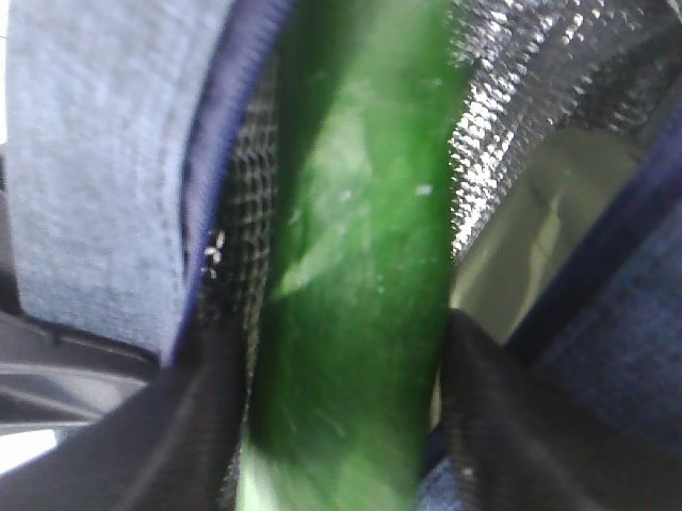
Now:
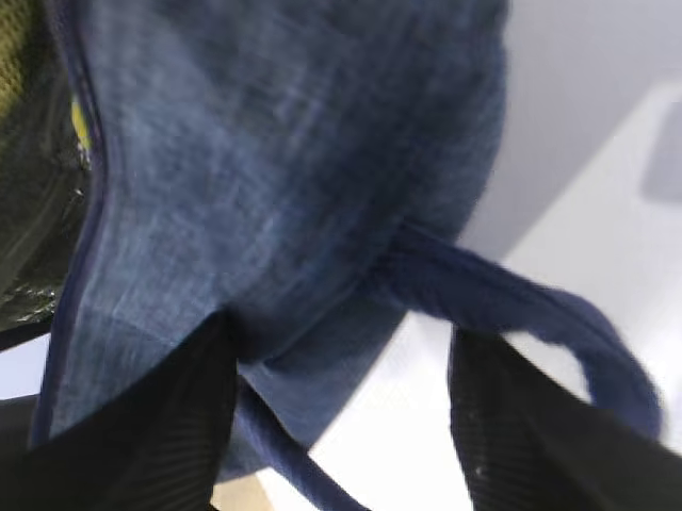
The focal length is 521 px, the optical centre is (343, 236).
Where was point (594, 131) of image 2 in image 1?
out of view
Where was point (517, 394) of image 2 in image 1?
on the gripper
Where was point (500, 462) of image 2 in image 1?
on the gripper
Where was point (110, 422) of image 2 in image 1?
on the gripper
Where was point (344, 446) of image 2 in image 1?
out of view
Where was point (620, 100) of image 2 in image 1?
out of view
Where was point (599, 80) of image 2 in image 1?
out of view
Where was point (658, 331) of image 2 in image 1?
out of view
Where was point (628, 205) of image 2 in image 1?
out of view
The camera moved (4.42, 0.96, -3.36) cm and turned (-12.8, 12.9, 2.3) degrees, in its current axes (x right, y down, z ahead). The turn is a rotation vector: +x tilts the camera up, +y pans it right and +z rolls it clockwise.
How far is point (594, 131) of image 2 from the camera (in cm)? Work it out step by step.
In image 1: out of view, so can't triangulate
Depth: about 18.6 cm
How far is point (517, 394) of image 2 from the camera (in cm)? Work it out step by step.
In image 1: it moves with the camera, so can't triangulate
Depth: about 8.2 cm
